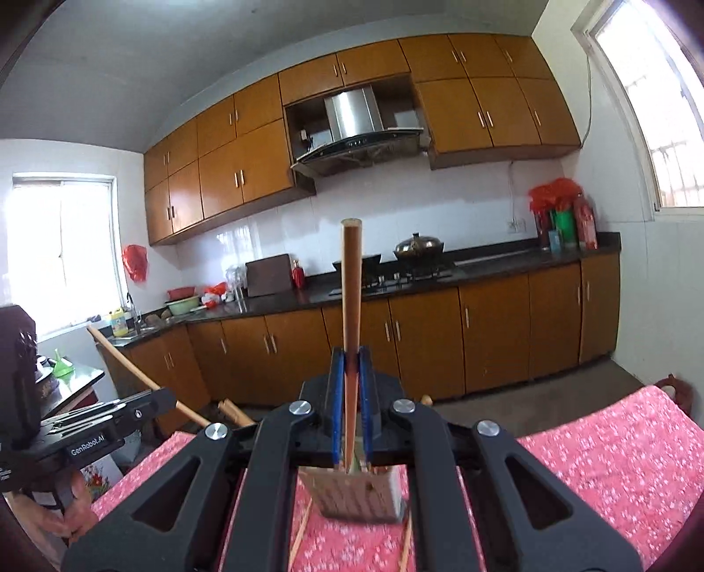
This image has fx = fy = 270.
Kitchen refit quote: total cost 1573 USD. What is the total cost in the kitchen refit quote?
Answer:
1573 USD
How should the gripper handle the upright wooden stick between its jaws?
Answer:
Grip it firmly and lift it straight up.
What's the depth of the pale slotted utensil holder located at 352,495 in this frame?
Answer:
0.9 ft.
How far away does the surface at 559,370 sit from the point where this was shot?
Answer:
4.2 ft.
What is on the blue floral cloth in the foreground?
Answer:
The floral cloth is pink, not blue, and a pale holder and some wooden sticks are on it.
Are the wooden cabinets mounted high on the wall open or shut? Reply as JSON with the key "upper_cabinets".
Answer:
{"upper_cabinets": "shut"}
